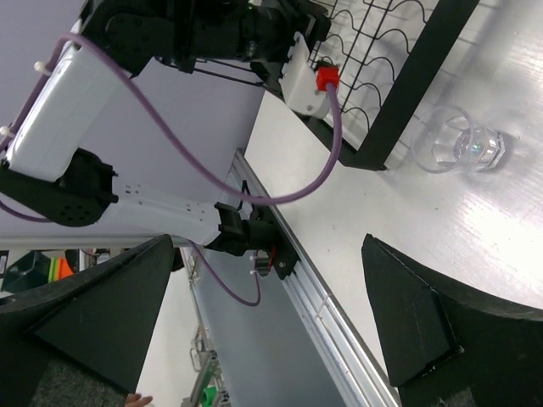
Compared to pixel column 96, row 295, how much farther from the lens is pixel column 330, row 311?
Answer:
around 44.3 cm
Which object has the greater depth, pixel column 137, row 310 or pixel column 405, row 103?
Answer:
pixel column 405, row 103
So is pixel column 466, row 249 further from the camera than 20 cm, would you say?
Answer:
yep
